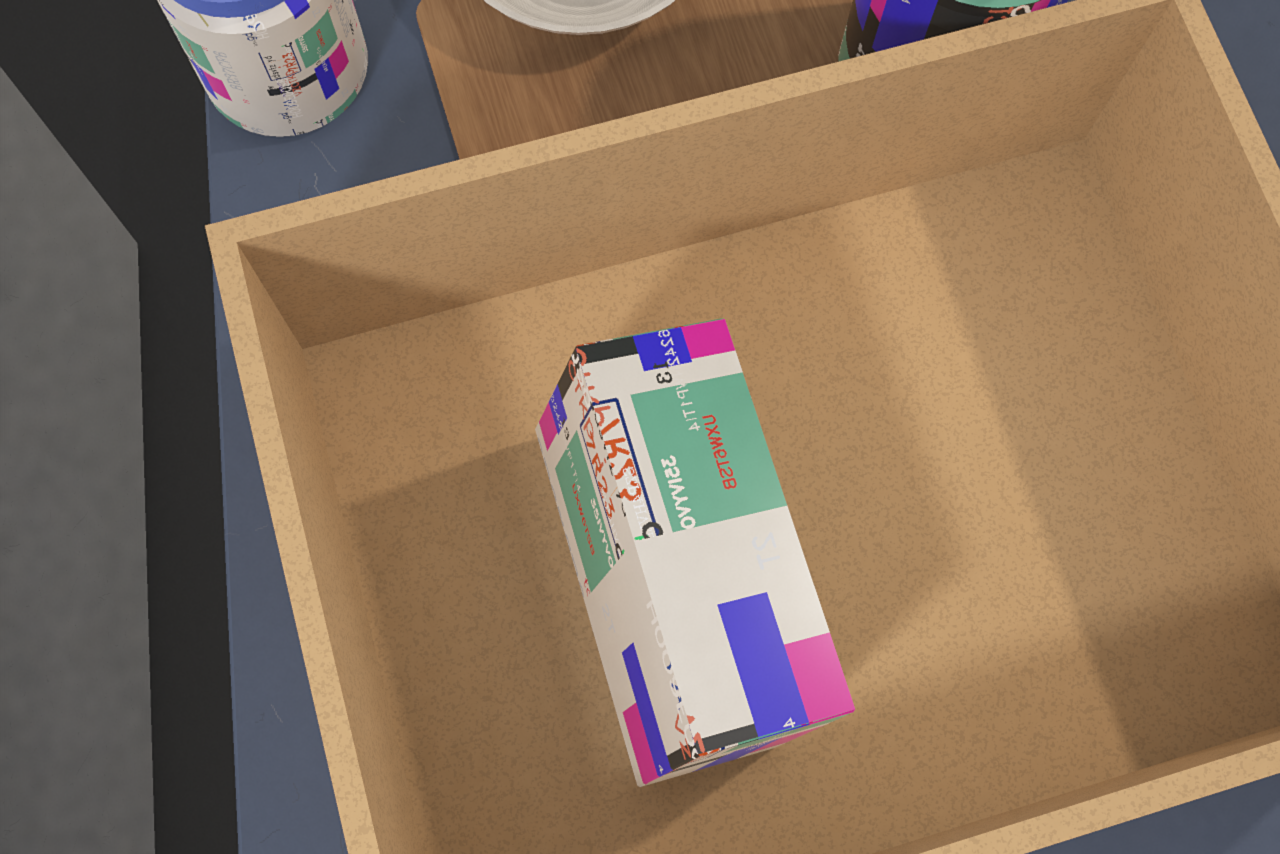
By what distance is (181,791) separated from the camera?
1259mm

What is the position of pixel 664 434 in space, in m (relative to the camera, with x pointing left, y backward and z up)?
(-0.009, -0.544, -0.003)

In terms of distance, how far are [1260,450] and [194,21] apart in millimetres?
479

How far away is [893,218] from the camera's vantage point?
2.222ft

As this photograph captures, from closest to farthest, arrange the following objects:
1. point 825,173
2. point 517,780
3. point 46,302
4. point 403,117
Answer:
point 517,780, point 825,173, point 403,117, point 46,302

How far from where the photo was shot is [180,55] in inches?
57.86

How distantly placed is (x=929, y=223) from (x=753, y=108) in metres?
0.15

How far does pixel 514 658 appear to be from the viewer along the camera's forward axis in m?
0.61

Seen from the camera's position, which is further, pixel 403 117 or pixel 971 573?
pixel 403 117

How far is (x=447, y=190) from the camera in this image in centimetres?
55.3

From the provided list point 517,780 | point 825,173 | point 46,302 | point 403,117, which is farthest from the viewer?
point 46,302

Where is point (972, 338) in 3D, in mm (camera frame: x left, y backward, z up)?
(-152, -660, 40)

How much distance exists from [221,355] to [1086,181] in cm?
41.0

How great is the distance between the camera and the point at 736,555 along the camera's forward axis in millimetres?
533

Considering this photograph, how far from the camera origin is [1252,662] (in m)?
0.62

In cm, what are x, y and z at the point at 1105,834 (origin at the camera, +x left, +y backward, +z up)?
(-19.3, -60.0, -16.9)

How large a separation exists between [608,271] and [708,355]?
124mm

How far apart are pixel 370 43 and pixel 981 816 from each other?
1.489ft

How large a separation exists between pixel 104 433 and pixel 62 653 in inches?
9.02

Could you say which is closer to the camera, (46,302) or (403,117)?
(403,117)

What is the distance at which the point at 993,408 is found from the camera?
65.1 cm

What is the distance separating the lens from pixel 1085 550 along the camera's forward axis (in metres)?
0.63
